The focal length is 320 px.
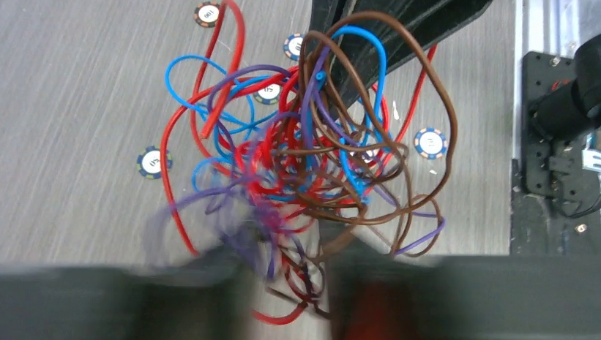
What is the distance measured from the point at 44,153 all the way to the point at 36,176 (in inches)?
1.08

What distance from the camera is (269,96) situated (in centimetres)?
39.7

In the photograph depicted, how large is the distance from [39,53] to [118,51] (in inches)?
3.86

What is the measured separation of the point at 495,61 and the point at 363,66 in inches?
16.37

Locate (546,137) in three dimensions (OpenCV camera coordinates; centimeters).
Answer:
(30.1, -4.0, 38.4)

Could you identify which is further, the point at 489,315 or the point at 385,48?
the point at 385,48

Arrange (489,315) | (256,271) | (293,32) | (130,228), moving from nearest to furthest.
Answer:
(489,315)
(256,271)
(130,228)
(293,32)

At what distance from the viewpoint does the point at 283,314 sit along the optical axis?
0.33 metres

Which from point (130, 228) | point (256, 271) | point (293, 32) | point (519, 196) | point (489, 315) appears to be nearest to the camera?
point (489, 315)

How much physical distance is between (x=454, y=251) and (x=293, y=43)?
0.33 m

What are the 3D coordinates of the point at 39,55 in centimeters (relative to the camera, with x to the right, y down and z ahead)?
(-33.3, -14.6, 39.9)

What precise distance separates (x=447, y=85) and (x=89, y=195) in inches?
18.07

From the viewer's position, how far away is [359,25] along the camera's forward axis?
101mm

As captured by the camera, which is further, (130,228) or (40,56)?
(40,56)

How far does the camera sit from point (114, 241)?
0.34m

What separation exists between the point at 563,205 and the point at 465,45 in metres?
0.24

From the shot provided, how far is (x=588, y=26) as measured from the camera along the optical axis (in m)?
0.45

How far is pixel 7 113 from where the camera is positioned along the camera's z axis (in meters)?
0.38

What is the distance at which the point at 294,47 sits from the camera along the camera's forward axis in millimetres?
418

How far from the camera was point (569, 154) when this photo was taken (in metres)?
0.39

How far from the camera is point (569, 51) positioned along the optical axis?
0.44m

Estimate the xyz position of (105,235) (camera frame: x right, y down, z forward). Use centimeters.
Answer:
(-21.4, 7.2, 34.3)

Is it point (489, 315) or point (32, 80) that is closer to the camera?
point (489, 315)
